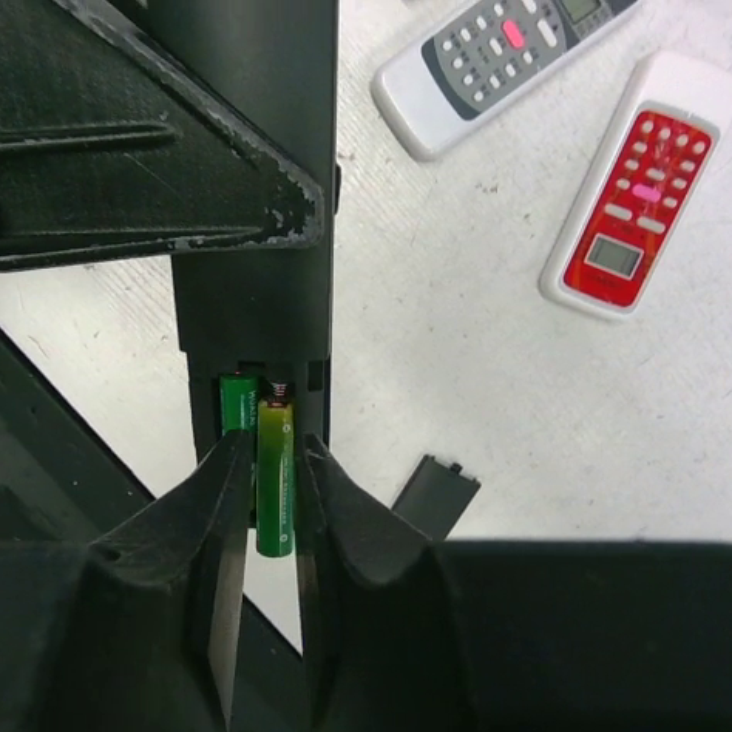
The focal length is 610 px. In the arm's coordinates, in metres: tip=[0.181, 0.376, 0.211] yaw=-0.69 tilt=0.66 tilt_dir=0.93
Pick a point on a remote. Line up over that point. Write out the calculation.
Remote: pixel (680, 101)
Where the gripper would land: (270, 433)
Offset right in the picture ≈ 0.195 m
Offset up in the picture ≈ 0.118 m
Picture right, in the arm's axes = (cos(yaw), sin(yaw)) = (cos(-0.69), sin(-0.69)) = (0.771, -0.637)
Picture up, in the arm's axes = (-sin(yaw), cos(yaw)) = (0.637, 0.771)
Move = offset right × picture right + offset up × picture up = 0.195 × (0.771, -0.637) + 0.118 × (0.637, 0.771) = (0.226, -0.033) m
Target = tip + move = (0.181, 0.376) + (0.226, -0.033) = (0.407, 0.343) m
Length of the move = √(0.226² + (-0.033)²) = 0.228 m
Lined up before the move (within 0.02 m)? 0.228 ≥ 0.02, so no
